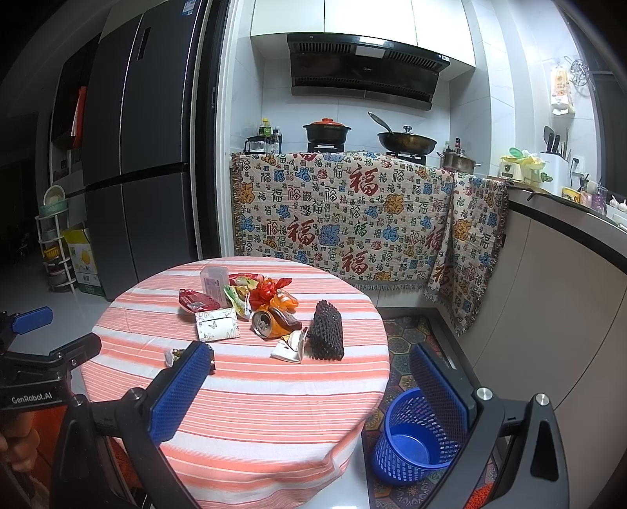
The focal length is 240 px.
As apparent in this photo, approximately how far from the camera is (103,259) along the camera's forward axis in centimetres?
109.0

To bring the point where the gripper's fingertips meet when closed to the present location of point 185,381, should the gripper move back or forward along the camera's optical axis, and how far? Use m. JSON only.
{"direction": "back", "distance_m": 0.048}

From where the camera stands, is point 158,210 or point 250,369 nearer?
point 250,369

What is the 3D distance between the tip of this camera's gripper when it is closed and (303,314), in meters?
0.395

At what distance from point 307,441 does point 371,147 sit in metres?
1.559

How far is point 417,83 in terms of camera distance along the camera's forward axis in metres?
1.012

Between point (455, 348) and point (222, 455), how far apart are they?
3.526 feet

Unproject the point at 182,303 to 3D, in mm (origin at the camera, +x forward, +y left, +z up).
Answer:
(437, 258, -66)

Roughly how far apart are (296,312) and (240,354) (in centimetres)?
16.8

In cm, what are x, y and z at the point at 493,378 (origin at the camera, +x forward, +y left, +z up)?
(61.9, -67.0, -39.1)

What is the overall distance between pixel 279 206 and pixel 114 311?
740mm

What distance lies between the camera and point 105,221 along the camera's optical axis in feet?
3.219

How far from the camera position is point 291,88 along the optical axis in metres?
1.213

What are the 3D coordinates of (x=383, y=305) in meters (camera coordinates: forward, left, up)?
(1.202, -0.387, -0.182)

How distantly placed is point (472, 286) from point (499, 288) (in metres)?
0.130

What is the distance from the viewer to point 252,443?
0.241 m

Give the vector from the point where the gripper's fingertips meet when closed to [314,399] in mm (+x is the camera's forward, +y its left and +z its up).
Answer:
(188, -7, -153)

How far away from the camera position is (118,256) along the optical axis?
107.1 cm

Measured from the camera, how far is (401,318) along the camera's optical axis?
4.134 feet

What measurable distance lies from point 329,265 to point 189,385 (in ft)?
3.316

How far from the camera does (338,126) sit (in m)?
1.045

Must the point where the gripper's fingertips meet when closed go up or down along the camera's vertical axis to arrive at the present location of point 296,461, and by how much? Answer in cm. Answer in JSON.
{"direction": "down", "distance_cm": 19.7}

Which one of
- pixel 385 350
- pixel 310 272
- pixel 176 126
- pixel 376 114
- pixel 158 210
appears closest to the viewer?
pixel 385 350

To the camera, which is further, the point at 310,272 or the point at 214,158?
the point at 214,158

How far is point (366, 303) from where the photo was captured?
0.572m

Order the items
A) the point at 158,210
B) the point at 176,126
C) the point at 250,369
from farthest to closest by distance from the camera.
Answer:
1. the point at 158,210
2. the point at 176,126
3. the point at 250,369
